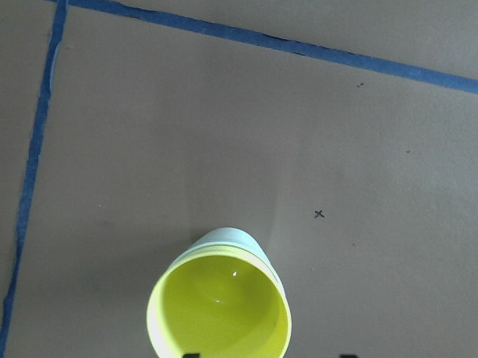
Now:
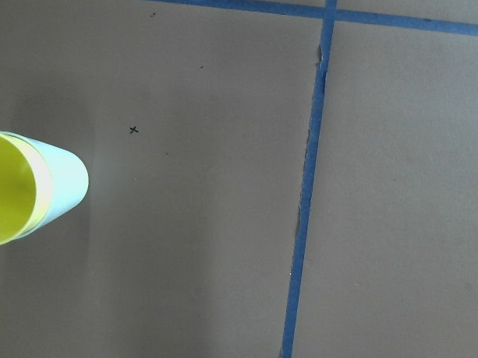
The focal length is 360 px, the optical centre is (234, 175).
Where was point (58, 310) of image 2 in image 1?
out of view
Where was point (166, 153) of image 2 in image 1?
[353, 244]
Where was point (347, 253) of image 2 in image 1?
out of view
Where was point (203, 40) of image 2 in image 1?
[414, 121]
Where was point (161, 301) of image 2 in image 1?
out of view
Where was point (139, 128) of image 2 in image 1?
[325, 212]
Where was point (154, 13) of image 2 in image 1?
[361, 83]
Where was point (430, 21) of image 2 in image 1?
out of view
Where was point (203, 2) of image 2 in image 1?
[421, 77]
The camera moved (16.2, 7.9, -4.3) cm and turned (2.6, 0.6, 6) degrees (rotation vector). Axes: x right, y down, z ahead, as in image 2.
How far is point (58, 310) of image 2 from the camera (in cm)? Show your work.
Same point in image 1: out of view, so can't triangulate
Depth ≈ 34.0 cm
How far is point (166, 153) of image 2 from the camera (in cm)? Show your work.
Same point in image 1: (353, 244)
Lens distortion: small
Corrected for the turn = (353, 244) rotated by (-2.6, -0.6, -6) degrees = (357, 248)
Parallax in x = 357 - 166 = 191 px
Pixels from centre = 357 - 234 = 123 px
Depth = (focal length · move right - pixels from centre · move ahead) / parallax = (360 · 16.2 - 123 · (-4.3)) / 191 = (5832 - (-528.9)) / 191 = 6360.9 / 191 = 33.3 cm
